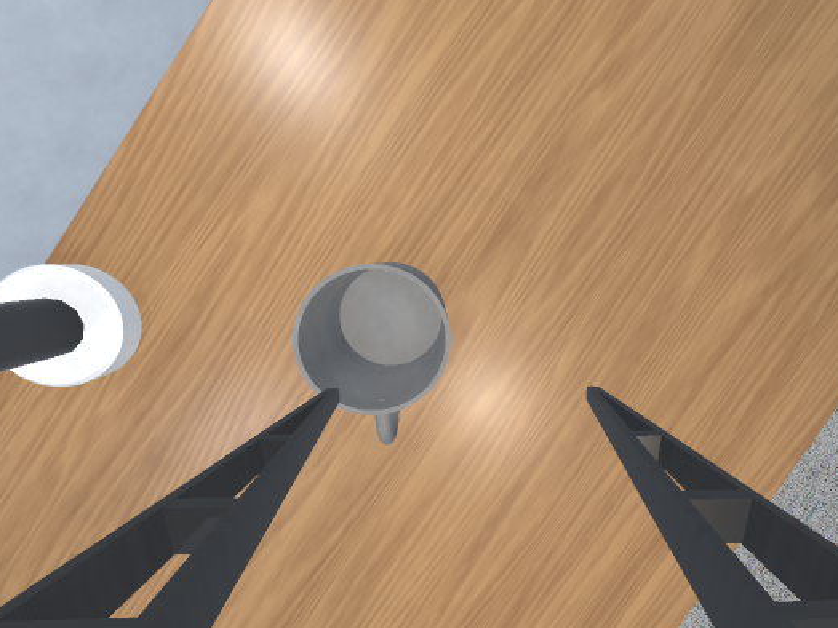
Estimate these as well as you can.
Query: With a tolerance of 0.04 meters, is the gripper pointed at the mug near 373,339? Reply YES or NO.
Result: NO
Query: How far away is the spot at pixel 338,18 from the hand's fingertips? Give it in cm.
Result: 30.9 centimeters
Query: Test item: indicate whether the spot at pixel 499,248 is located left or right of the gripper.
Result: right
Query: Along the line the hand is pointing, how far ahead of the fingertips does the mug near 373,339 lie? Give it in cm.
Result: 18.2 centimeters
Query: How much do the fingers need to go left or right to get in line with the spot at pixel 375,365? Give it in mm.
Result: left by 74 millimeters
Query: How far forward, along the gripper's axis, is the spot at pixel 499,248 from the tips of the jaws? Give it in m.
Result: 0.205 meters
